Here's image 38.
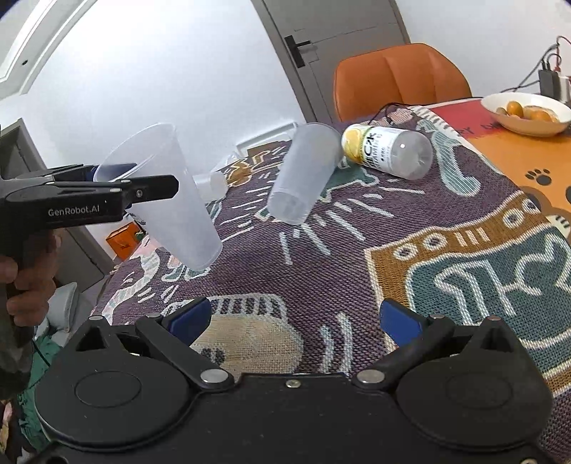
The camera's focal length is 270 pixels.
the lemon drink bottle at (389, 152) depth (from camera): 29.6 cm
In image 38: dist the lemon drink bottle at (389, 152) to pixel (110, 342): 32.1 cm
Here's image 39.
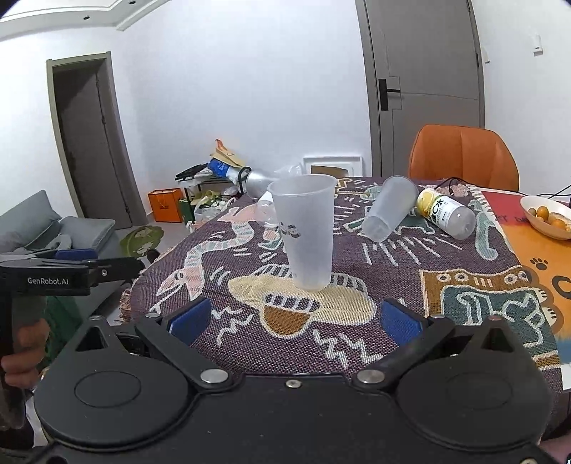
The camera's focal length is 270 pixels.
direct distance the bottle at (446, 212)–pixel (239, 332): 40.2 cm
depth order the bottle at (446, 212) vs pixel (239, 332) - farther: The bottle at (446, 212)
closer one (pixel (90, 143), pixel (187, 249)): Pixel (187, 249)
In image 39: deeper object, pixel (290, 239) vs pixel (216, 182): Pixel (216, 182)
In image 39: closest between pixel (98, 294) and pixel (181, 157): Pixel (98, 294)
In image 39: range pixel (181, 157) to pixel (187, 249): 217.9 cm
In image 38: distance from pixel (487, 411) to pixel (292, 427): 4.1 cm
